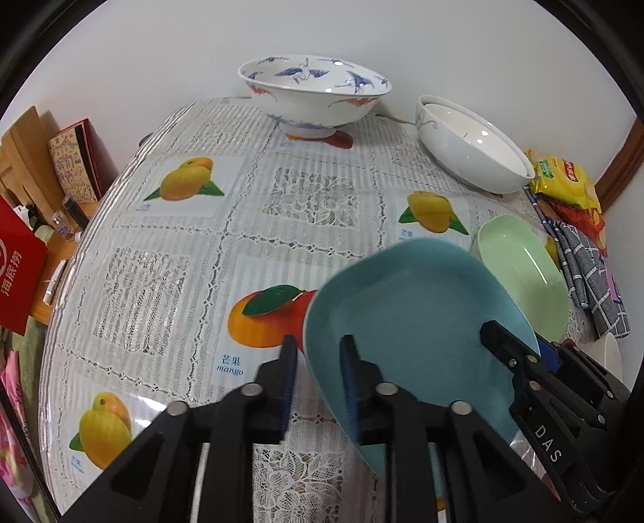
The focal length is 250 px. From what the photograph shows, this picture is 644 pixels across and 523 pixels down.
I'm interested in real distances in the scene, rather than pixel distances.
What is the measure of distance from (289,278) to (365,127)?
26.3cm

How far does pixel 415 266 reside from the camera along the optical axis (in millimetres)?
161

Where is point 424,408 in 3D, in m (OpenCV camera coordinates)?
(0.037, 0.044, 0.072)

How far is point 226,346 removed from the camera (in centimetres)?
14.7

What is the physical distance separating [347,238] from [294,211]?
1.95 inches

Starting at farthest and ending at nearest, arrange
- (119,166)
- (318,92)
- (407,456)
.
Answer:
(119,166) > (318,92) > (407,456)

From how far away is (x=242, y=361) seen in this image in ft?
0.47

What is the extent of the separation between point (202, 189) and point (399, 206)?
0.614 ft

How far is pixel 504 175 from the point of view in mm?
206

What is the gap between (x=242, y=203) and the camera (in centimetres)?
20.1

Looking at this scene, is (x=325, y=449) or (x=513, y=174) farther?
(x=513, y=174)

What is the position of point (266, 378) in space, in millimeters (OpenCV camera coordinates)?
(-19, 36, 85)

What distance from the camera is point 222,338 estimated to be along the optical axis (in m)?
0.15

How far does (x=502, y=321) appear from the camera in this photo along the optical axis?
0.14 m

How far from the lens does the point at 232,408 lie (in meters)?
0.07

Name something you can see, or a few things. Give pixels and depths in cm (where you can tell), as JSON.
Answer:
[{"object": "red bag", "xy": [20, 261]}, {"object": "blue plate", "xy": [410, 305], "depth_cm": 15.4}, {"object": "green plate", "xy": [523, 272], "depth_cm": 21.5}]

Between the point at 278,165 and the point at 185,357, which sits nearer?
the point at 185,357

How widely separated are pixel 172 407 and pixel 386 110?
448mm
